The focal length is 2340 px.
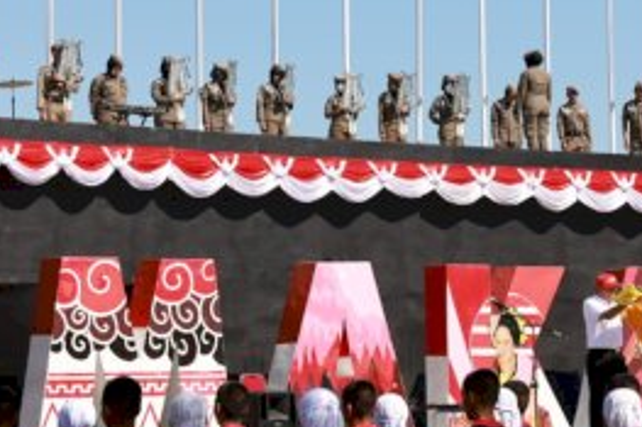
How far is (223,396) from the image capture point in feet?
46.7

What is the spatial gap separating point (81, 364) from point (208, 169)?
499 centimetres

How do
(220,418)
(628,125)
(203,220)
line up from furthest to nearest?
(628,125) > (203,220) > (220,418)

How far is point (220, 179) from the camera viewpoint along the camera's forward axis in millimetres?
27628

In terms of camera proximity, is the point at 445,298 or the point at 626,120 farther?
the point at 626,120

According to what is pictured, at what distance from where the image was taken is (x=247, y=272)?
2819 centimetres

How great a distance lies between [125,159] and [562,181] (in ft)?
20.3

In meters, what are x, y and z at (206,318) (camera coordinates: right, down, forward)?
(-1.18, 1.08, 24.11)

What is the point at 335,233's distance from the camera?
1133 inches

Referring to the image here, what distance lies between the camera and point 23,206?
1051 inches

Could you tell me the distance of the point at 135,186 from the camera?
89.3 ft

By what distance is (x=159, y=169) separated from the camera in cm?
2721

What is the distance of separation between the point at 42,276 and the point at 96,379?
1.15m

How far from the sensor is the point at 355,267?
81.1 ft

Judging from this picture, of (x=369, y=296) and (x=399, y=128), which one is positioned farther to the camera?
(x=399, y=128)

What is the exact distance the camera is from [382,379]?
24.3 m

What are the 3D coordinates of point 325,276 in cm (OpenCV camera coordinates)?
(5, 66, 2442)

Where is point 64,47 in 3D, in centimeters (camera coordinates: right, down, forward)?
(-318, -206, 2910)

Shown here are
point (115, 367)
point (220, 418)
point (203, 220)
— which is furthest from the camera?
point (203, 220)

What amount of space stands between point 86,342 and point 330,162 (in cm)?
605

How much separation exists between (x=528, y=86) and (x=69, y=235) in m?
8.06

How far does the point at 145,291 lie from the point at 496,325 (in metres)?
4.00

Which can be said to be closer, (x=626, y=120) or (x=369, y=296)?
(x=369, y=296)
